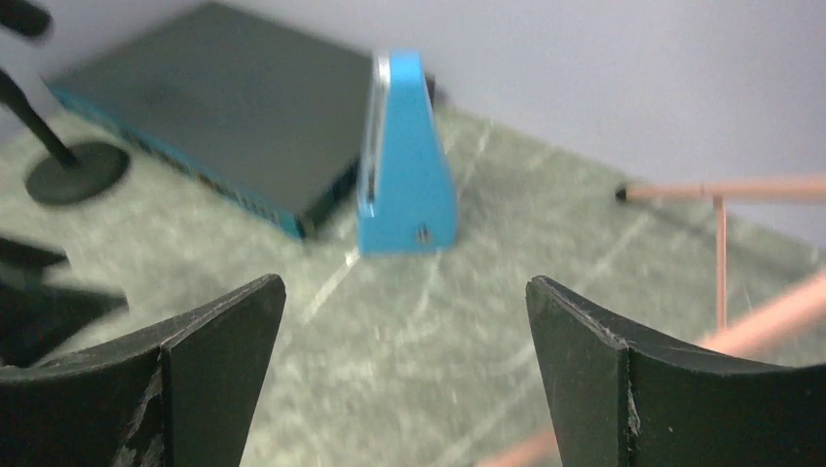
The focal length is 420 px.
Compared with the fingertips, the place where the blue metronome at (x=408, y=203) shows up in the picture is higher.
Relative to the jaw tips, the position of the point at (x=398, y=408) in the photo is lower.
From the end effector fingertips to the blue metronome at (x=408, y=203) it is 26.2 cm.
